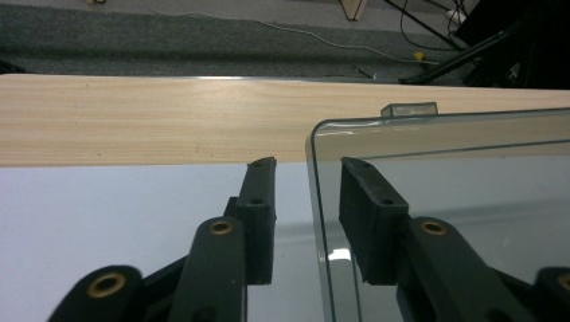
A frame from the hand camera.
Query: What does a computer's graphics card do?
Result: It processes and produces the images that are shown on the screen.
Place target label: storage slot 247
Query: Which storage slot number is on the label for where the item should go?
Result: The label says storage slot 247.
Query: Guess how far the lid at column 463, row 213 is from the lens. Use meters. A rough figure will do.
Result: About 0.20 m.
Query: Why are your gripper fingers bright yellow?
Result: They aren't; they're black.
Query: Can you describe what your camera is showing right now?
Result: My two dark gripper fingers are on either side of the edge of a clear plastic lid or container on a white and wooden surface, with a grey carpeted floor and cables beyond.
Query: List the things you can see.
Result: Gripper fingers, clear plastic lid or container, white and wooden surface, carpet, cables.
